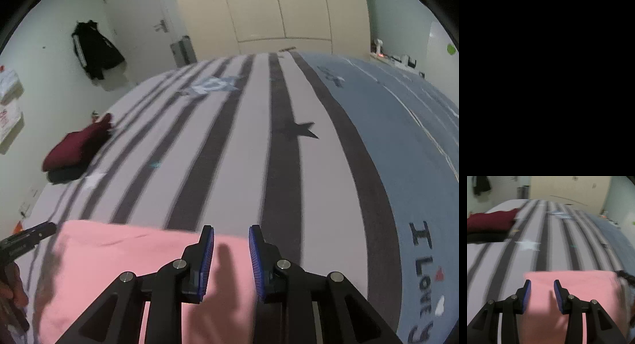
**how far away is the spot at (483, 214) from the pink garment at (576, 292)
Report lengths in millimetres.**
414 millimetres

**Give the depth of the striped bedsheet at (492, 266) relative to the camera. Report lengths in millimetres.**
149 millimetres

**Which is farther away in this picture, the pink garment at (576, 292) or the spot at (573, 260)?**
the spot at (573, 260)

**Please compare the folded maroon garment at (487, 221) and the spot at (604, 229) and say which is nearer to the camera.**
the folded maroon garment at (487, 221)

